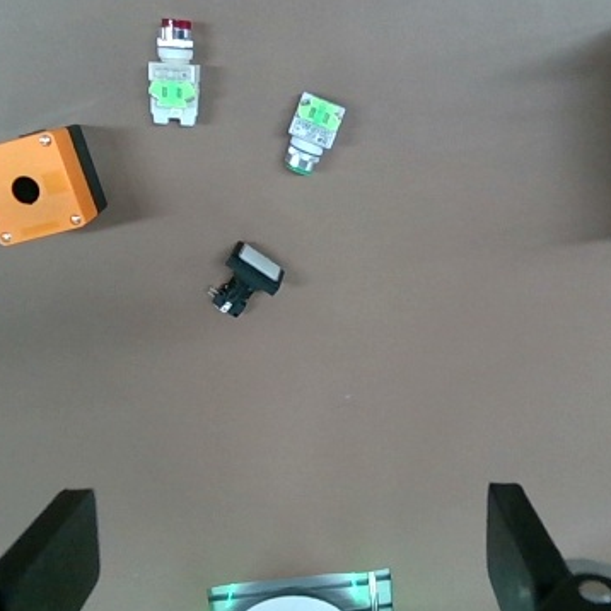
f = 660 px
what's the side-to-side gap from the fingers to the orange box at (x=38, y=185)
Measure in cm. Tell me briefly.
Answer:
Around 22.4cm left.
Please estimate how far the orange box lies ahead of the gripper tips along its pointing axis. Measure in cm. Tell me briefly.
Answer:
Something like 35.7cm.
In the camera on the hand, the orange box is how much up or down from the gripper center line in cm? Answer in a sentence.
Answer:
Offset is 8.3cm up.
